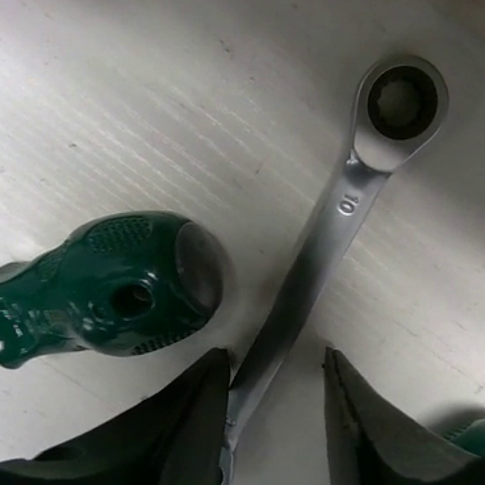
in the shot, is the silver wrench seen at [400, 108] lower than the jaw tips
no
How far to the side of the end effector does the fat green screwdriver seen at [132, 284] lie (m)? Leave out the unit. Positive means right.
-0.029
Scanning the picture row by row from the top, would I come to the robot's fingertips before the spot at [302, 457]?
yes
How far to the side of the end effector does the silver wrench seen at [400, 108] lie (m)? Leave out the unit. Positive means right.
0.031
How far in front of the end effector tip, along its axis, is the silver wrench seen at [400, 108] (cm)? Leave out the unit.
3.6
